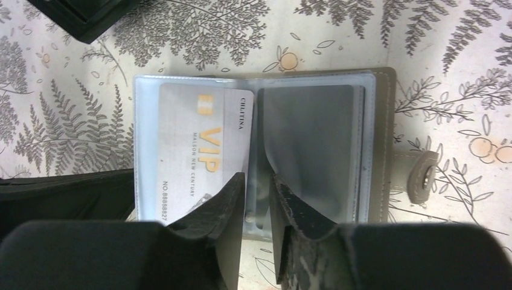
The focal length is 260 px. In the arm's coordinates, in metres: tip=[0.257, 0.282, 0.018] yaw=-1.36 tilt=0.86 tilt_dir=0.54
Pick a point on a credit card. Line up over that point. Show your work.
Credit card: at (205, 113)
Spot straight below the gripper: (261, 177)
Gap right in the image: about -0.029 m
Gap up in the image: about 0.038 m
Image right, in the arm's axes = (cos(yaw), sin(yaw)) = (cos(-1.36), sin(-1.36)) = (0.209, -0.978)
Image up, in the arm's axes = (-sin(yaw), cos(yaw)) = (0.978, 0.209)
Move = gap right * image right + gap up * image up = -0.029 * (0.209, -0.978) + 0.038 * (0.978, 0.209) = (0.031, 0.036) m
Goal = tip + move = (0.257, 0.282) + (0.031, 0.036) = (0.288, 0.318) m
Length of the move = sqrt(0.031^2 + 0.036^2) = 0.048 m
Lined up before the move (within 0.02 m)? 0.048 >= 0.02, so no
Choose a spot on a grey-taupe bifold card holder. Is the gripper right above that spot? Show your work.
Grey-taupe bifold card holder: at (297, 126)
Spot straight below the gripper: (261, 177)
Gap right in the image: about 0.023 m
Gap up in the image: about 0.030 m
Image right, in the arm's axes = (cos(yaw), sin(yaw)) = (cos(-1.36), sin(-1.36)) = (0.209, -0.978)
Image up, in the arm's axes = (-sin(yaw), cos(yaw)) = (0.978, 0.209)
Move = gap right * image right + gap up * image up = 0.023 * (0.209, -0.978) + 0.030 * (0.978, 0.209) = (0.034, -0.016) m
Goal = tip + move = (0.257, 0.282) + (0.034, -0.016) = (0.291, 0.266) m
Length of the move = sqrt(0.034^2 + (-0.016)^2) = 0.038 m
Lined up (within 0.02 m)? 0.038 >= 0.02, so no
